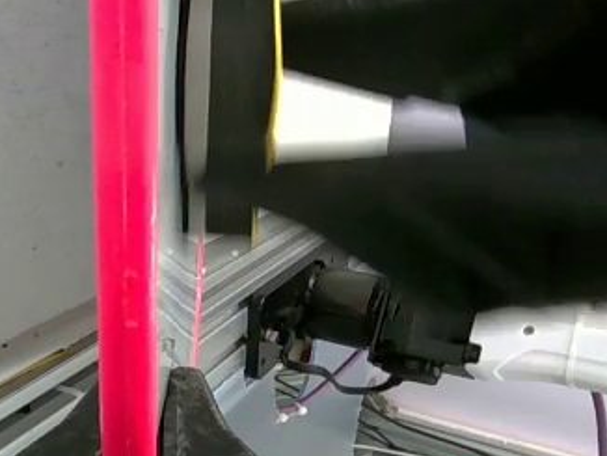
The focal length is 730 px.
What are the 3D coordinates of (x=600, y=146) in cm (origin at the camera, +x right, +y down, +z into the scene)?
(5.0, -1.3, 13.6)

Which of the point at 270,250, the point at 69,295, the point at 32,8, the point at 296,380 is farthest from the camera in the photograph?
the point at 296,380

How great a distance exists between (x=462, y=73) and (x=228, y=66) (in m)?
0.065

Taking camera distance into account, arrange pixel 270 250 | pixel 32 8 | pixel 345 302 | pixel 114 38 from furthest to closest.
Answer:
pixel 345 302 → pixel 270 250 → pixel 32 8 → pixel 114 38

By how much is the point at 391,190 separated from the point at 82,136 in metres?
0.216

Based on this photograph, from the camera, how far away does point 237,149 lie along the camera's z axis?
138 mm

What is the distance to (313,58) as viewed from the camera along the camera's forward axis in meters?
0.166

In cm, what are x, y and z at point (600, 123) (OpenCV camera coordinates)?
(6.2, -2.2, 17.0)

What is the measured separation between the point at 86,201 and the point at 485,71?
8.19 inches

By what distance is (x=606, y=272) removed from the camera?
14.8 centimetres

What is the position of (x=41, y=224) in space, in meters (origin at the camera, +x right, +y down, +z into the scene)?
(-0.111, -0.002, 0.301)

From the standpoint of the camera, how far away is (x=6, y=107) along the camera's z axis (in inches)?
10.72

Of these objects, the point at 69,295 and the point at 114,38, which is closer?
the point at 114,38

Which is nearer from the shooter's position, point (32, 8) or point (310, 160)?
point (310, 160)

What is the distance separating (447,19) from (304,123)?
40.5 cm

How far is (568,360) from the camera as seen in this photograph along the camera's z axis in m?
0.512

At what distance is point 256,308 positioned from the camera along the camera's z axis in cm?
52.7

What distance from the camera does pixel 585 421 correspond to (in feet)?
2.837

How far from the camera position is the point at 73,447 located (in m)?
0.091

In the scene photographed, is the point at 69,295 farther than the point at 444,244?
Yes

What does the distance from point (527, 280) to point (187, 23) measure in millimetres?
88

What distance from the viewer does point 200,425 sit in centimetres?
10.3

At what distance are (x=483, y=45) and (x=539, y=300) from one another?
5.5 centimetres
